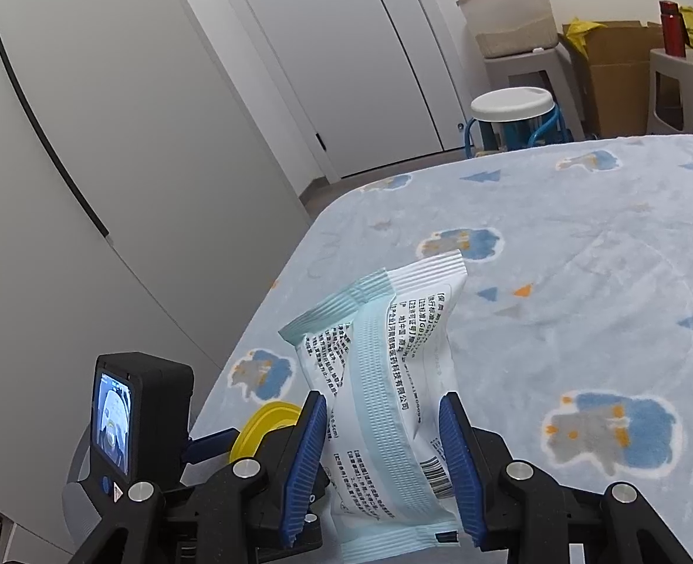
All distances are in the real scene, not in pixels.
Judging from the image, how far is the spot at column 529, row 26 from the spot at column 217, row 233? about 1.231 m
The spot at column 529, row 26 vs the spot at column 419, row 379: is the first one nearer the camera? no
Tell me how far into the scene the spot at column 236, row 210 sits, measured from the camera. about 0.825 m
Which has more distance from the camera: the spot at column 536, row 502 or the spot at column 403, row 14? the spot at column 403, row 14
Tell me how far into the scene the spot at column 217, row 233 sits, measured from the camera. about 0.773 m
